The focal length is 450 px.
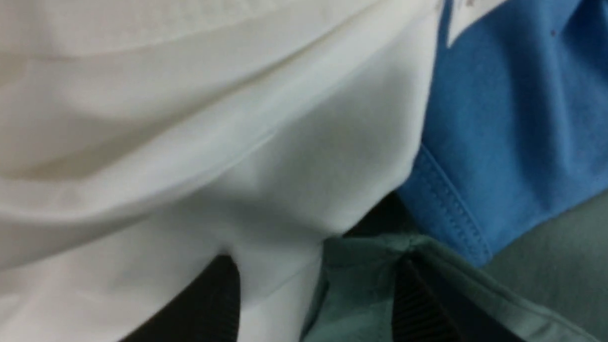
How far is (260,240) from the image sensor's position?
111 millimetres

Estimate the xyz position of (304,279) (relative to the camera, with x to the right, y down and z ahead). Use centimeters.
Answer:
(0.0, 3.3, 13.7)

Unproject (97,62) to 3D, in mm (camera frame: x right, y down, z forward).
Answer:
(-34, -18, 76)

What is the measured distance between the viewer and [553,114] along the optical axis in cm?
10.1

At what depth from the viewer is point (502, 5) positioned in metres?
0.092

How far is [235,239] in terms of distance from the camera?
111 mm

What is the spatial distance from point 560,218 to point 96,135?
124 mm

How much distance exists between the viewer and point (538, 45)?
0.096m

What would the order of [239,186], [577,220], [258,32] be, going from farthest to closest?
[577,220]
[239,186]
[258,32]

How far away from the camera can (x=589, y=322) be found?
0.437ft

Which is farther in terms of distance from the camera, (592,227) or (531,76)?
(592,227)

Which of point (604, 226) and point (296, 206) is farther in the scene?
point (604, 226)

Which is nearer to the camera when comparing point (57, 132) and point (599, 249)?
point (57, 132)

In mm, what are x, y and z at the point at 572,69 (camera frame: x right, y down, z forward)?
(63, -24, 106)

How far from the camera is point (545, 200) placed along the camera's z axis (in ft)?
0.364

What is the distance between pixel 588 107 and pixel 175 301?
0.342 ft

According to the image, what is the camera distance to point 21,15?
0.076 metres

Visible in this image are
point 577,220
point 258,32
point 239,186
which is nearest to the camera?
point 258,32

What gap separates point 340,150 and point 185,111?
0.109ft

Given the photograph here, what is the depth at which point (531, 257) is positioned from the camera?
0.132 m

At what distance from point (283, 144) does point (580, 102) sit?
0.072 meters

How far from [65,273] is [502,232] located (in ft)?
0.361

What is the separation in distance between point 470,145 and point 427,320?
40 mm
